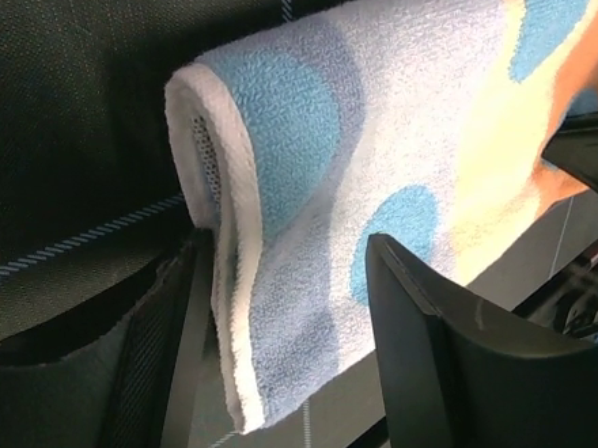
Does the direction the gripper faces take it within 0.026 metres of the towel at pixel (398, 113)? No
Estimate how much forward motion is left before the fingertips draw level with the towel. Reply in plain English. The towel: 0.027 metres.
